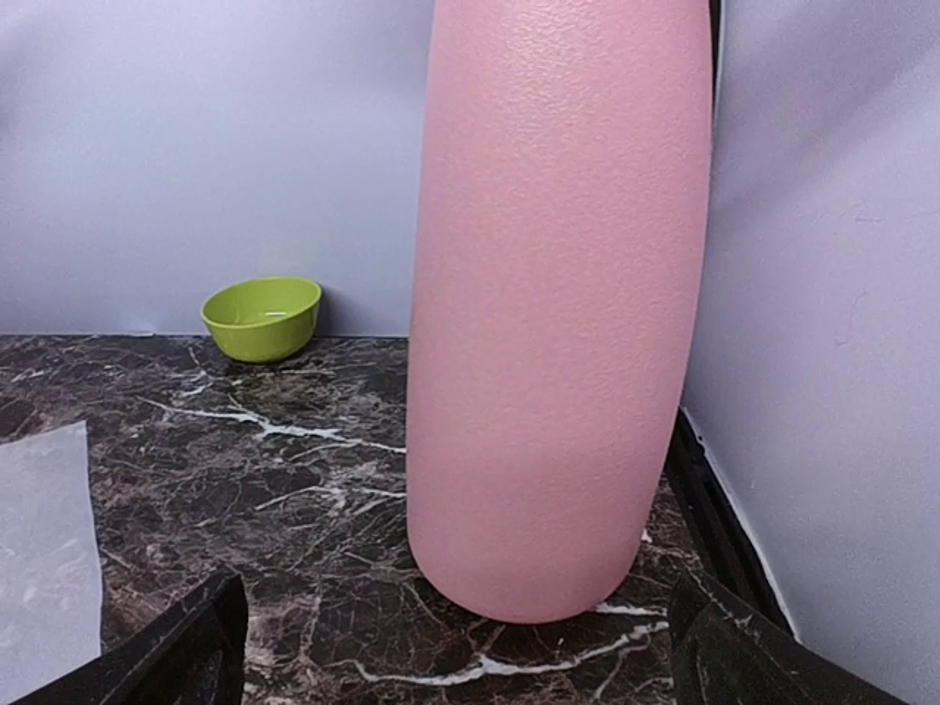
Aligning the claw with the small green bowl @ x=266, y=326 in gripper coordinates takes 16 centimeters to the left and 6 centimeters down.
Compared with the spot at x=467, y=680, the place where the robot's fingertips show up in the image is higher.
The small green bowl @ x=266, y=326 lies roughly 34 centimeters from the fingertips.
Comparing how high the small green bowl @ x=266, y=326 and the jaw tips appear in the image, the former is higher.
